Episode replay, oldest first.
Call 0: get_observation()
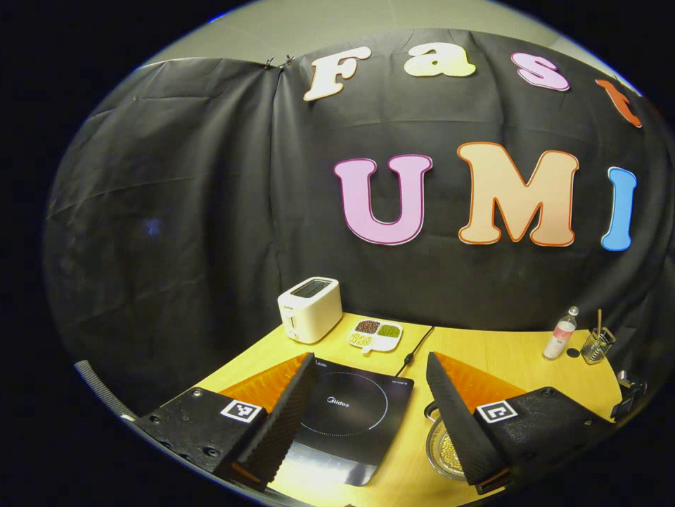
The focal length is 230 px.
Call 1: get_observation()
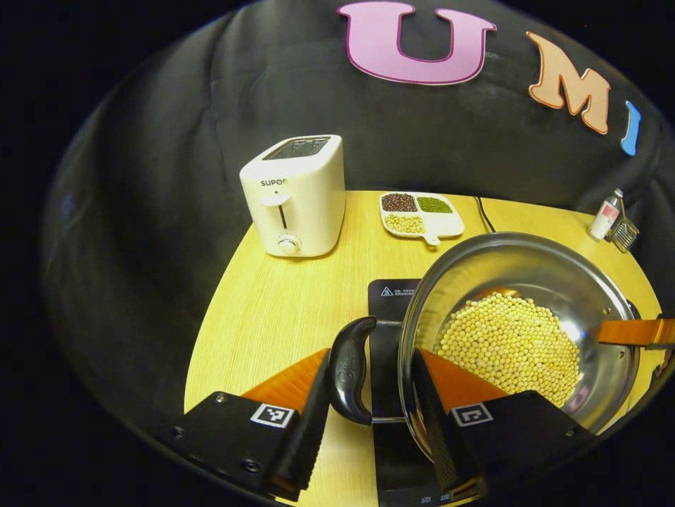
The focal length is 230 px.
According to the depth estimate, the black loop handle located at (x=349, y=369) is 114 mm from the camera.
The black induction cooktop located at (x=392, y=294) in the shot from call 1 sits 236 mm from the camera.
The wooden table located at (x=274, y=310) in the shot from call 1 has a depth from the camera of 281 mm.
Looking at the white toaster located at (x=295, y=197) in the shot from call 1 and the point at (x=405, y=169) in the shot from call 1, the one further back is the point at (x=405, y=169) in the shot from call 1.
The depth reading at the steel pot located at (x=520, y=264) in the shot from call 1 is 175 mm.
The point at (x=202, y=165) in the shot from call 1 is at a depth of 385 mm.
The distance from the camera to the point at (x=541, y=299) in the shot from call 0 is 442 mm.
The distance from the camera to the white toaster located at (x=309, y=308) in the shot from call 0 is 598 mm.
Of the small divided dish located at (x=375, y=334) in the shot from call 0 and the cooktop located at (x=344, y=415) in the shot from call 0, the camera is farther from the small divided dish.
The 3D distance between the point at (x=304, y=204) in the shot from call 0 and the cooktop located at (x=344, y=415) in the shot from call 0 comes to 700 mm.
